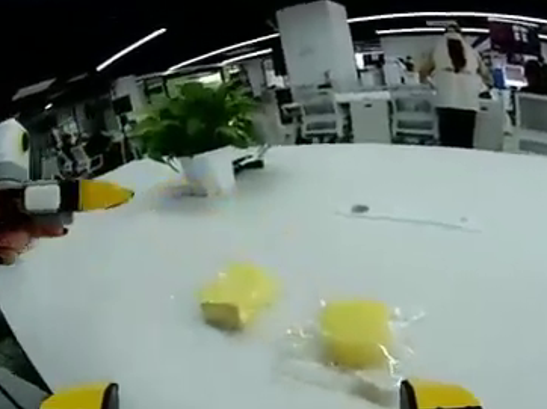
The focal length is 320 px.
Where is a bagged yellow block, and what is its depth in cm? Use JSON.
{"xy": [242, 290], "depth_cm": 39.9}
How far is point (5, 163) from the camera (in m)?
0.22
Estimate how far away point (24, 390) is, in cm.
29.4
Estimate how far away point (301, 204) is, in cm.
70.9
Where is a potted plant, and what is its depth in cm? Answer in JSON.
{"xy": [204, 119], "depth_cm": 77.0}
